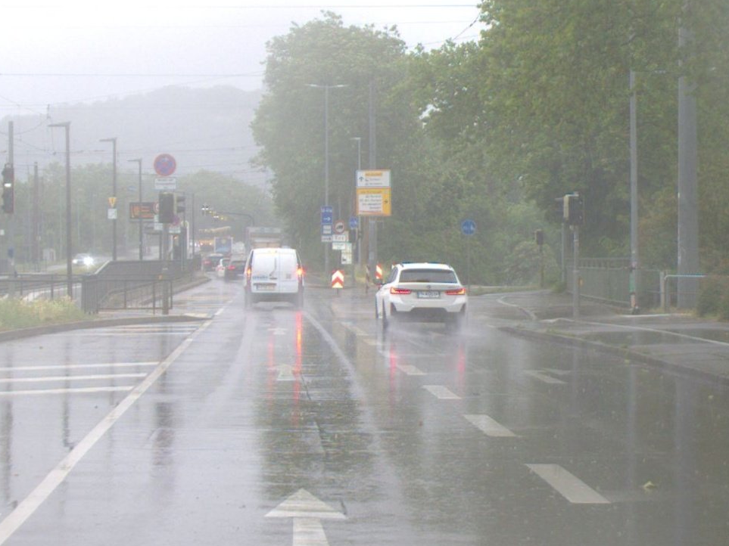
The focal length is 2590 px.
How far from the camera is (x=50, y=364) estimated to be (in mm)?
33804

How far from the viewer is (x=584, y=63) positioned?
46464mm

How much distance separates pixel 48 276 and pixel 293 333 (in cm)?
1772

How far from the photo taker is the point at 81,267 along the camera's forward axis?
59502 millimetres

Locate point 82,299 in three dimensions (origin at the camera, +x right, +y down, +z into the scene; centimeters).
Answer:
(-571, 54, 5230)

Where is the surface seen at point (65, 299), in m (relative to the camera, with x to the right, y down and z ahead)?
(-5.95, 0.53, 51.48)

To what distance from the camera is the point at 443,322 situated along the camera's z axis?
5456cm

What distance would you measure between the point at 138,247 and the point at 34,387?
169 ft

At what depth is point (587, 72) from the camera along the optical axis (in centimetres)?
4837

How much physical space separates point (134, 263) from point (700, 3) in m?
36.5

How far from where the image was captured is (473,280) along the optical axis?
5451cm

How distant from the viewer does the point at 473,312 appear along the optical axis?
179ft

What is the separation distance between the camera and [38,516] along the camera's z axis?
49.2 ft

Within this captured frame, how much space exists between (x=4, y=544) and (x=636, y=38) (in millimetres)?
33147

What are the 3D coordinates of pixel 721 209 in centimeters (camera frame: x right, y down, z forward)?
(898, -160, 6535)

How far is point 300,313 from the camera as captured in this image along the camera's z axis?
76.4 meters
